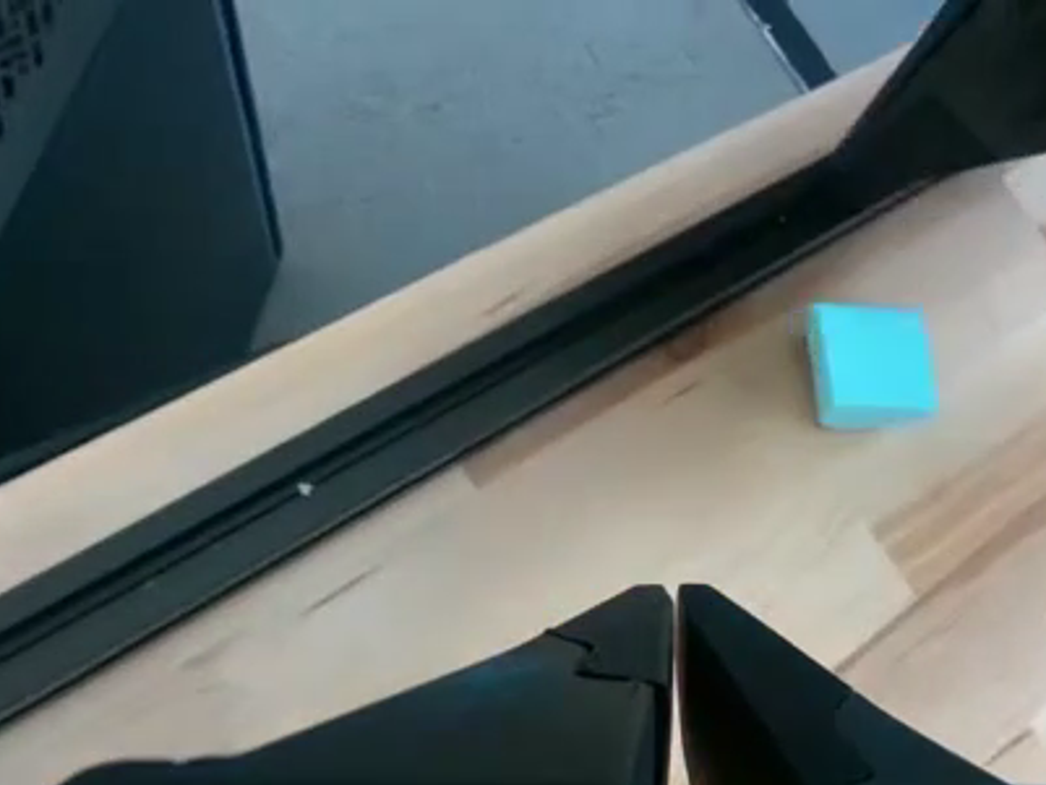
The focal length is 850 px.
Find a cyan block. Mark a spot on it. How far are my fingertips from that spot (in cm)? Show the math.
Where the fingertips would meet: at (671, 625), depth ≈ 11.0 cm
Cyan block: at (872, 342), depth ≈ 22.8 cm
Forward = object depth − fingertip depth = 22.8 − 11.0 = 11.8 cm
Right of the fingertips ≈ 6.5 cm
Down from the fingertips ≈ -5.5 cm
Straight-line distance = √(forward² + right² + down²) = √(11.8² + 6.5² + (-5.5)²) = 14.6 cm
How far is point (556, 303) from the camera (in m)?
0.20
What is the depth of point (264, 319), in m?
1.02
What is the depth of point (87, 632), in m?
0.17
